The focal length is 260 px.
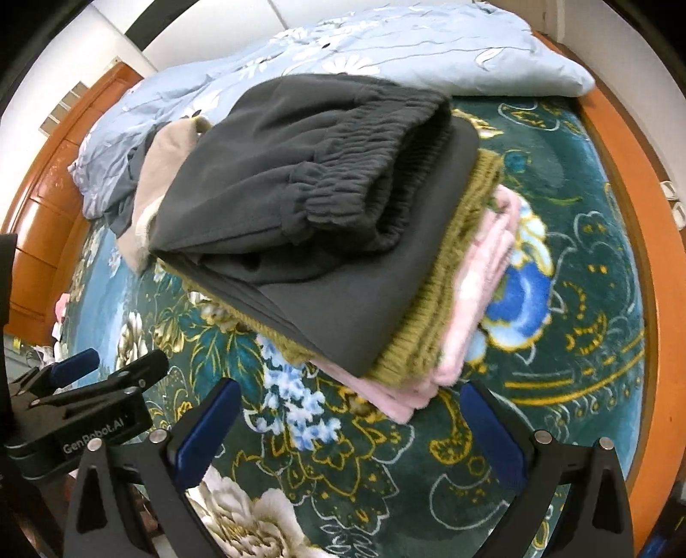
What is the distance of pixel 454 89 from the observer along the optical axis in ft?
0.916

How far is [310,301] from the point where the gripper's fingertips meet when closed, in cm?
4.1

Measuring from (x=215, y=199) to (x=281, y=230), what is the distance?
47 millimetres

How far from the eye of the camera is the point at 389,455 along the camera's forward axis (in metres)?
0.196

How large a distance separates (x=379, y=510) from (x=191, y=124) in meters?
0.656

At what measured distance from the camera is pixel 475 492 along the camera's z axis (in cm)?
15.8

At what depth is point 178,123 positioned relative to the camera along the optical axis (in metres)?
0.371

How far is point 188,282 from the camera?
0.215 m

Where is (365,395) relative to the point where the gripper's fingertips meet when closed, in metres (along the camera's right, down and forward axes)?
(0.013, 0.038, 0.067)

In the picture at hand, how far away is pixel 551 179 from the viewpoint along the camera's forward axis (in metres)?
0.214

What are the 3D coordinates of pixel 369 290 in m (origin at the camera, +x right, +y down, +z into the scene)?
(0.010, -0.005, 0.123)

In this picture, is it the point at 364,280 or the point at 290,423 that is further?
the point at 290,423

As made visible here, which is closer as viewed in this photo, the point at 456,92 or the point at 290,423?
the point at 290,423

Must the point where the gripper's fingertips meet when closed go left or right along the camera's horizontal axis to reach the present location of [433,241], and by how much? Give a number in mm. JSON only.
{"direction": "right", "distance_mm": 43}

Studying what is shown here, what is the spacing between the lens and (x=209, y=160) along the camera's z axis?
0.175 m

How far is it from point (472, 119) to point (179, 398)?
1.868 ft

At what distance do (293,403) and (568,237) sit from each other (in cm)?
32.7

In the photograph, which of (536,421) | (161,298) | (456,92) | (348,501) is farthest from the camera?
(161,298)

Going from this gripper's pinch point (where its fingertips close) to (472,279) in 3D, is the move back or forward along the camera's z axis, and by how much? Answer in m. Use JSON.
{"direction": "forward", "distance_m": 0.033}

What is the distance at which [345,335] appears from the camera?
0.386 feet

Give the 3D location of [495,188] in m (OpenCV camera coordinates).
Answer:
(0.114, -0.087, 0.167)

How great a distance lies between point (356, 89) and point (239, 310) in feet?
0.537

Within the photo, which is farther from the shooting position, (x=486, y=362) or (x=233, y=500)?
(x=233, y=500)

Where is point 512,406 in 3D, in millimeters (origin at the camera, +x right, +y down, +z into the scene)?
(135, 86, 173)

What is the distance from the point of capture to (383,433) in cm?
20.5

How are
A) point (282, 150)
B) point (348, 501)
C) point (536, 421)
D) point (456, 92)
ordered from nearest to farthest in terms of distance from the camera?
point (282, 150), point (536, 421), point (348, 501), point (456, 92)

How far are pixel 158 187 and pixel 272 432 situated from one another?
0.495 meters
